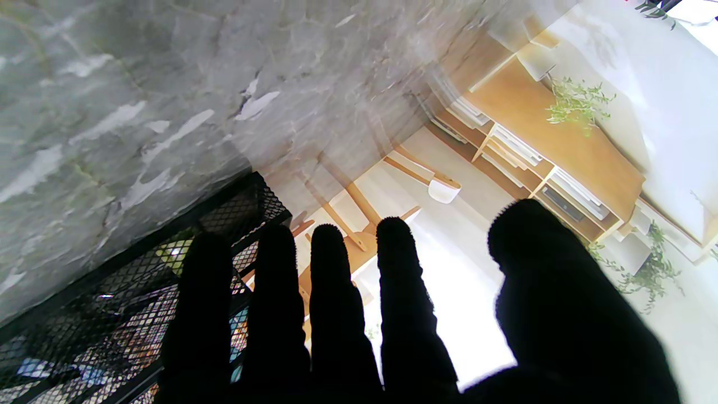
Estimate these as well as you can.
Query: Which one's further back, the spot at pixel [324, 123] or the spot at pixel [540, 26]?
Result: the spot at pixel [540, 26]
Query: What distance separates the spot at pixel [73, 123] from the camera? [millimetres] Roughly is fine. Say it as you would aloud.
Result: ninety-four millimetres
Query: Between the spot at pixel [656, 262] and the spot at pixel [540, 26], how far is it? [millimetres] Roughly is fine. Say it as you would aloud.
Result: four hundred sixty-six millimetres
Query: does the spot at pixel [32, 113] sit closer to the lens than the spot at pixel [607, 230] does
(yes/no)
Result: yes
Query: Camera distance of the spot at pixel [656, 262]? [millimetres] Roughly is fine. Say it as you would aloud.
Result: four hundred ninety millimetres
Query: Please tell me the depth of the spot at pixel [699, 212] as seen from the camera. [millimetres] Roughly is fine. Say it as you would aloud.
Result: five hundred seventy-three millimetres
